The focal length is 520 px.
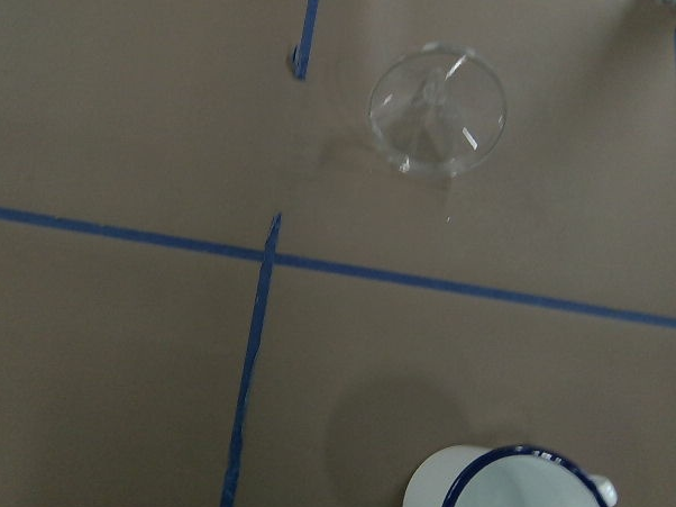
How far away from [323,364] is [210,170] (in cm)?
18.4

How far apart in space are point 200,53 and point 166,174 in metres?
0.120

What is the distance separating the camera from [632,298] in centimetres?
45.9

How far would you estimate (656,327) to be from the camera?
1.490ft

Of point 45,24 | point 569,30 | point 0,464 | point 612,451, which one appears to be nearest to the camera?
point 0,464

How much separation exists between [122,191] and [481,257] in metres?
0.300

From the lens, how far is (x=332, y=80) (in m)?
0.475

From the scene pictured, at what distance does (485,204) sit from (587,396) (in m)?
0.180

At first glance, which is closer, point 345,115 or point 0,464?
point 0,464

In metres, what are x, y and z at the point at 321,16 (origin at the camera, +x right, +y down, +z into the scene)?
(-0.015, -0.224, 0.494)

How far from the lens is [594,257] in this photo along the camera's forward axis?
1.523 feet

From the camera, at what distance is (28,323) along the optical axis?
378mm

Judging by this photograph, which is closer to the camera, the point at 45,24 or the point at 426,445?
the point at 426,445

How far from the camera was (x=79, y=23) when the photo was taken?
453 mm

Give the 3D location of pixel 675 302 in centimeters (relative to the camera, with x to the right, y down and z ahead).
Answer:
(30.0, 4.4, 46.4)

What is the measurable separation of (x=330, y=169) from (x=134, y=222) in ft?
0.544

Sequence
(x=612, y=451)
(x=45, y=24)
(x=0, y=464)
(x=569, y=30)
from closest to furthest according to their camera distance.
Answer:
(x=0, y=464) → (x=612, y=451) → (x=45, y=24) → (x=569, y=30)

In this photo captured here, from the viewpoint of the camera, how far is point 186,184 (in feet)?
1.397

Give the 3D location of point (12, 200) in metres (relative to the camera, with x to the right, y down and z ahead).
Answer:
(-0.251, -0.041, 0.402)

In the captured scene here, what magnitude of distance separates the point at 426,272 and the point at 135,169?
0.253 m

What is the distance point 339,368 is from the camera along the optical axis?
0.404 metres

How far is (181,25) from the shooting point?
46.8 centimetres
